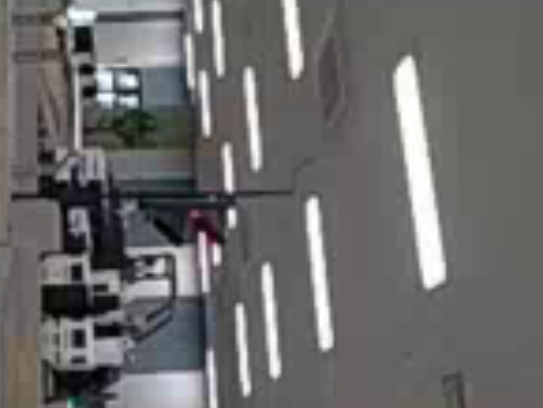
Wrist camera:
- point column 537, row 106 distance from viewpoint: 3.37 m
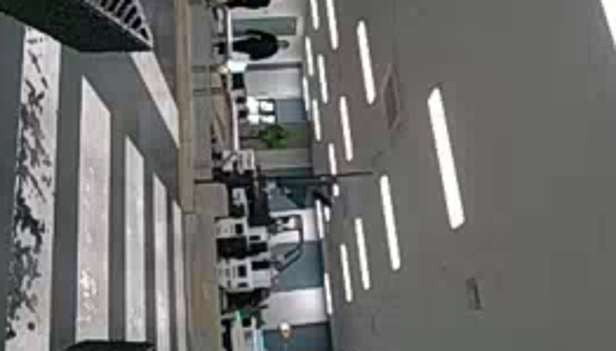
- point column 144, row 217 distance from viewpoint: 4.65 m
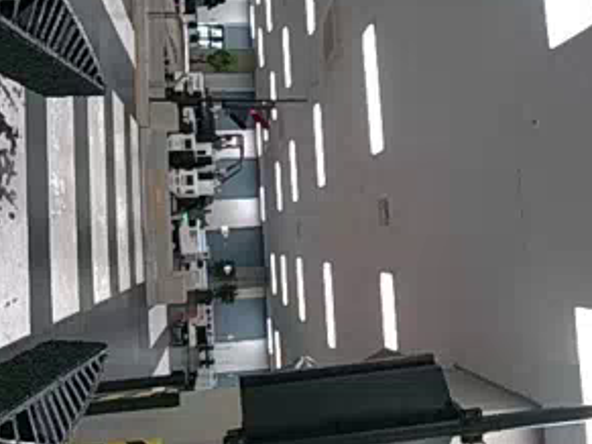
- point column 501, row 127 distance from viewpoint: 2.51 m
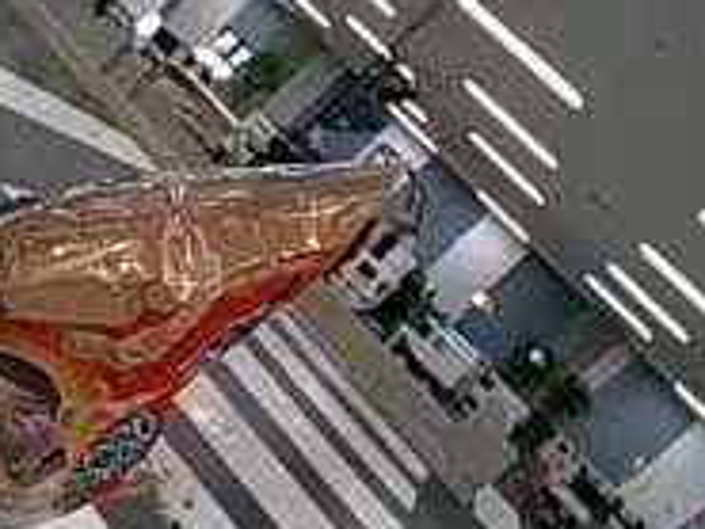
- point column 668, row 138 distance from viewpoint: 5.59 m
